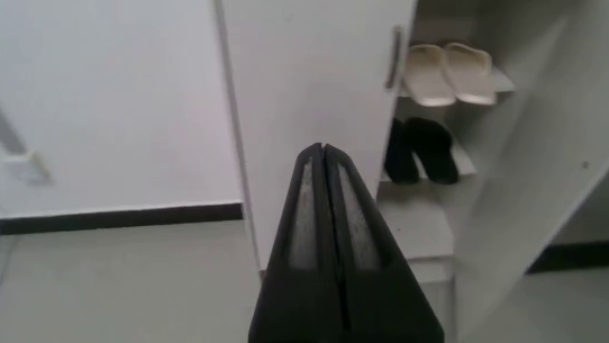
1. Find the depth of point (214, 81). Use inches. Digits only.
30.0
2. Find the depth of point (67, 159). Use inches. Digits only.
34.1
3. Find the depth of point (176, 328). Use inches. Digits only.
33.6
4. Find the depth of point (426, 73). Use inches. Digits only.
24.4
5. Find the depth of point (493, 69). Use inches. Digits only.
26.1
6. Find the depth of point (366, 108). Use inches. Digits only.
21.4
